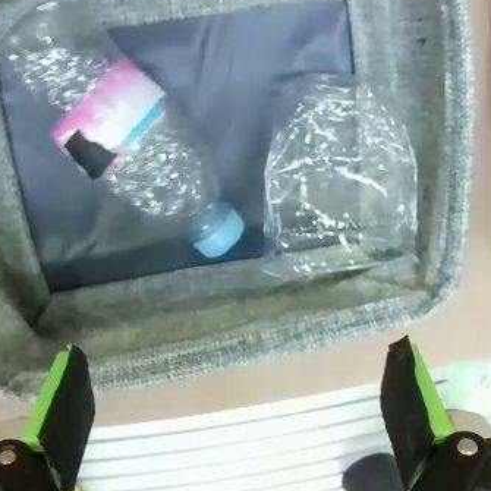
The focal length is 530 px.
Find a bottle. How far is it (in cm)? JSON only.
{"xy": [117, 131], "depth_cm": 26.0}
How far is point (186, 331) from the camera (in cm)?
31.4
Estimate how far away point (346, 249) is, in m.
0.331
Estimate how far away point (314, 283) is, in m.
0.338
